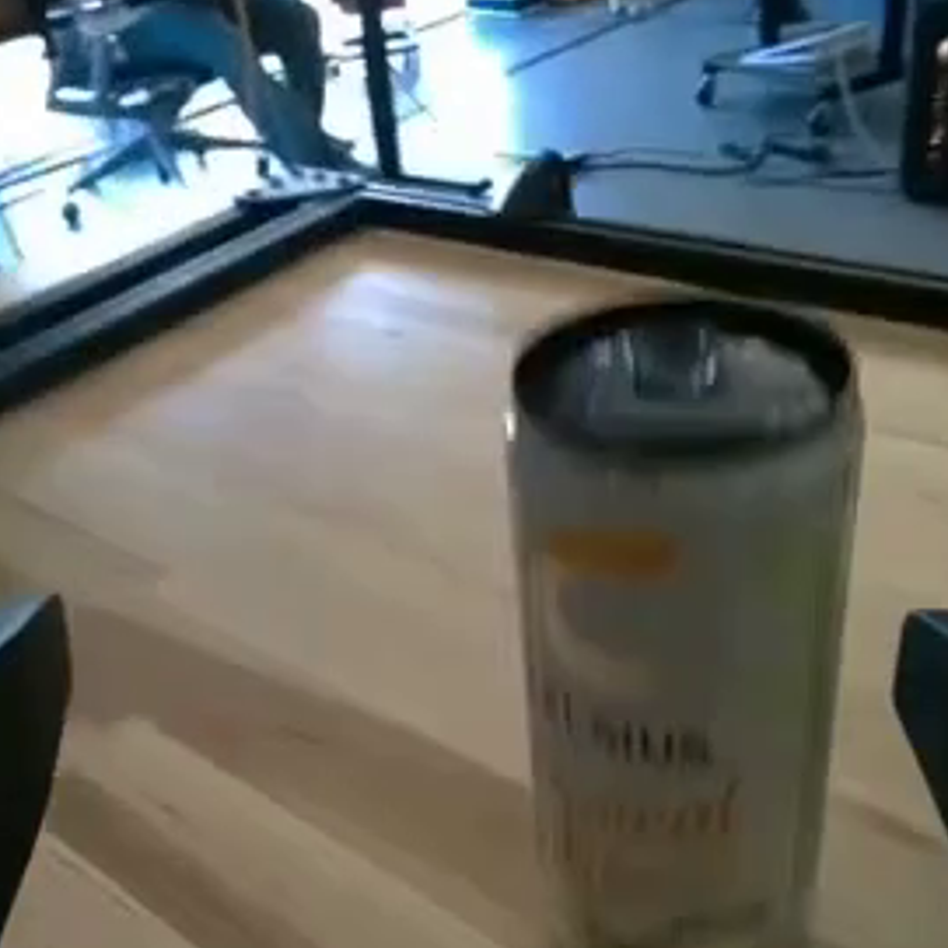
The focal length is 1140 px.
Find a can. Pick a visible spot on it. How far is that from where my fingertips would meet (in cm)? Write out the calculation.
Where the fingertips would meet: pixel (512, 652), depth ≈ 10.9 cm
Can: pixel (687, 418), depth ≈ 17.0 cm
Forward = object depth - fingertip depth = 17.0 - 10.9 = 6.1 cm
Right of the fingertips ≈ 3.2 cm
Down from the fingertips ≈ -2.5 cm
Distance = sqrt(forward^2 + right^2 + down^2) = sqrt(6.1^2 + 3.2^2 + (-2.5)^2) = 7.3 cm
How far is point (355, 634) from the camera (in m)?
0.378
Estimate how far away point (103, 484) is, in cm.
48.5
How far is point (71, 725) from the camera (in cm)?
35.7
